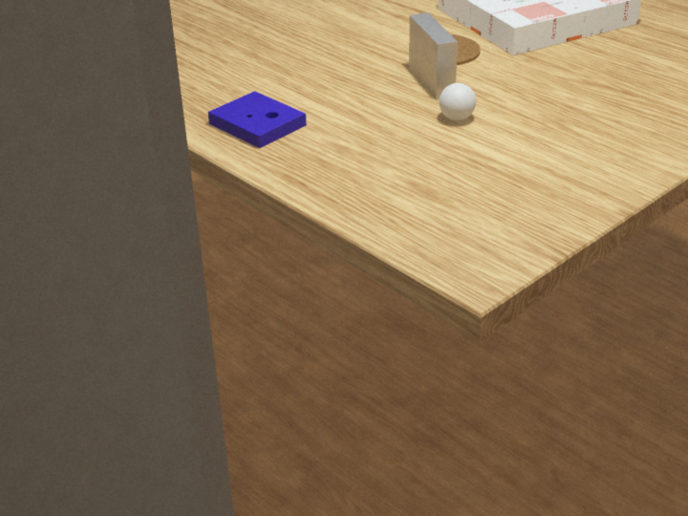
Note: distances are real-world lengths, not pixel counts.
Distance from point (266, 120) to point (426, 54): 20.5 cm
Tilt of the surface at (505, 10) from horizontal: 0°
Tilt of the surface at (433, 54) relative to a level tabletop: 90°
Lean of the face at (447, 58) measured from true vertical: 0°
